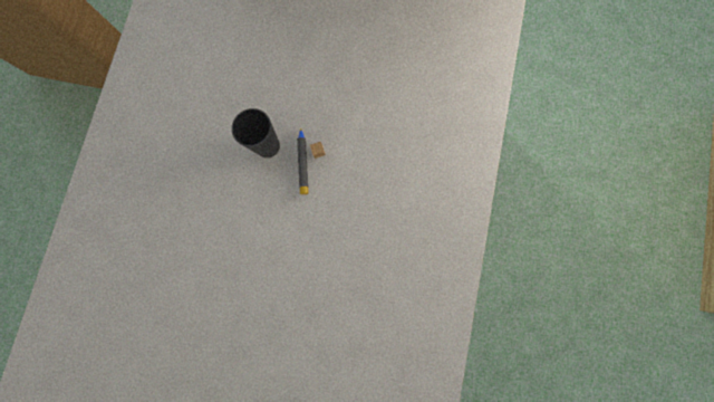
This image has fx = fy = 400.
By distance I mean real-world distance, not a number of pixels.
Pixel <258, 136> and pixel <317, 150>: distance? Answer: approximately 5.1 inches
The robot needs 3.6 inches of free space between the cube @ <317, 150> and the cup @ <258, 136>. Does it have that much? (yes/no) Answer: no
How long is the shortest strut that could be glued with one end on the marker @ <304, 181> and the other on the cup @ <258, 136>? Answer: approximately 1.4 inches
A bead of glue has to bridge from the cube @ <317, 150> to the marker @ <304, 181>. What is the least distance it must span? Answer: approximately 0.4 inches
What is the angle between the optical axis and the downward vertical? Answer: approximately 11°
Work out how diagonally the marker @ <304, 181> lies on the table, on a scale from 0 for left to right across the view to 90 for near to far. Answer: approximately 86°
